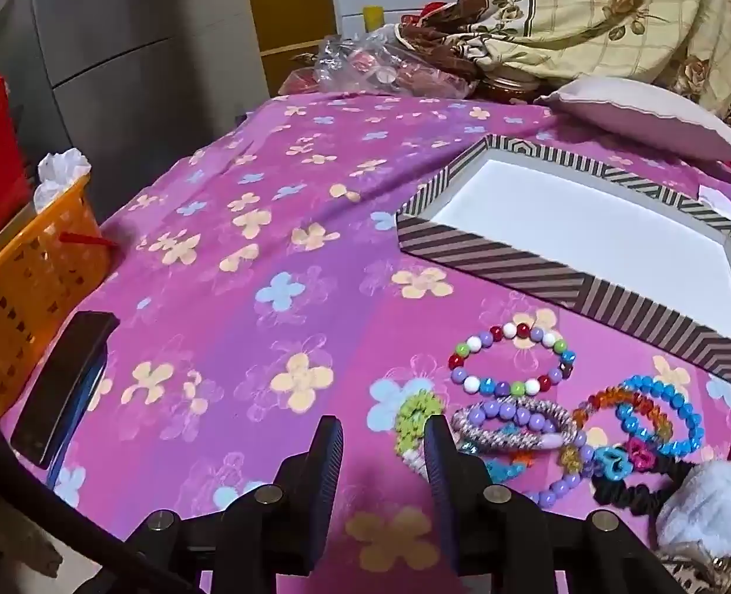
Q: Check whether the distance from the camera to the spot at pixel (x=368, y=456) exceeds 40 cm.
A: No.
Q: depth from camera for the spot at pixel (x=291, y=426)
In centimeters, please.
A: 19.7
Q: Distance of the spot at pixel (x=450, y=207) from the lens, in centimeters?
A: 33.9
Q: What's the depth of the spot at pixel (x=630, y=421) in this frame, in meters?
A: 0.158
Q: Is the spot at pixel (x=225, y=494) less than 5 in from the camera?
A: No.
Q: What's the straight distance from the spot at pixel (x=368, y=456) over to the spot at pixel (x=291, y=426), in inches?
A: 2.0
